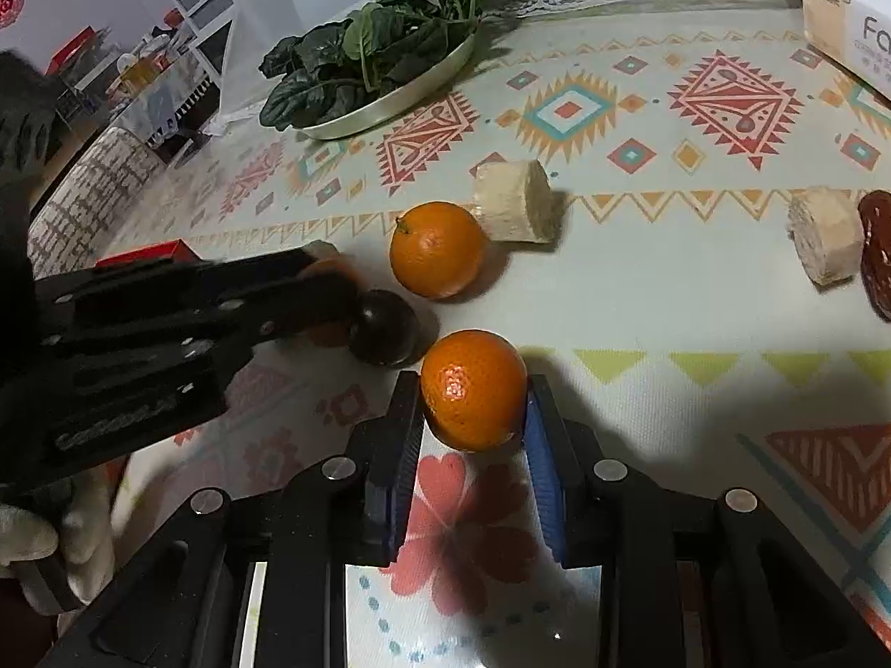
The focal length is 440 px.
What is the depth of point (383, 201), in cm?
23.8
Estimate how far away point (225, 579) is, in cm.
5.0
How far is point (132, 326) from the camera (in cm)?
9.3
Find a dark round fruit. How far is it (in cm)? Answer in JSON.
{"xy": [384, 327], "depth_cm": 15.0}
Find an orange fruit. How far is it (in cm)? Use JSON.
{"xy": [472, 376], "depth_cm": 10.6}
